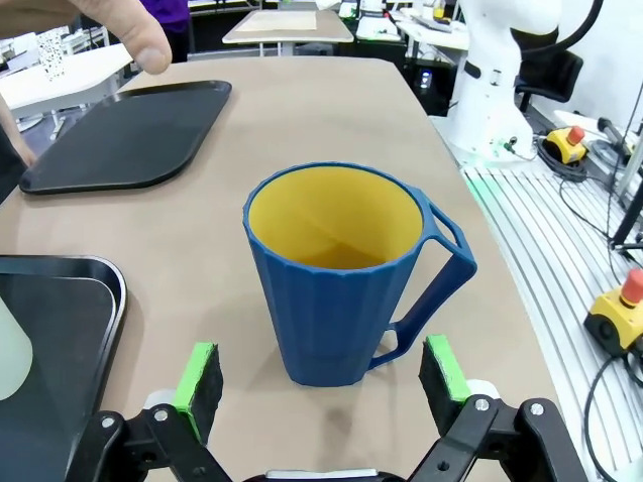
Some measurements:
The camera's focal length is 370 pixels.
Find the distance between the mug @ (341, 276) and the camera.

0.129 meters

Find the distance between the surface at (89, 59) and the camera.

0.988 meters

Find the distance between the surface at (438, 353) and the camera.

0.118 meters

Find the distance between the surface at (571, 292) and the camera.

0.450 meters

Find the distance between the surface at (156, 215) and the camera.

0.336 meters

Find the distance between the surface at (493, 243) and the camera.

0.315 meters

